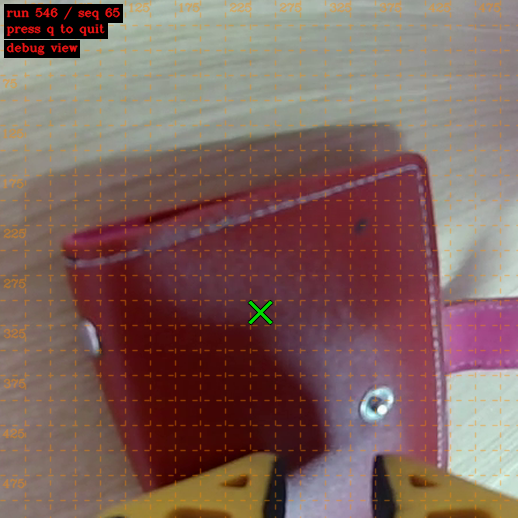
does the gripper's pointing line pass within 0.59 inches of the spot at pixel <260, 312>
no

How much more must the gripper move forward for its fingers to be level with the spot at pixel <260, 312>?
0.5 inches

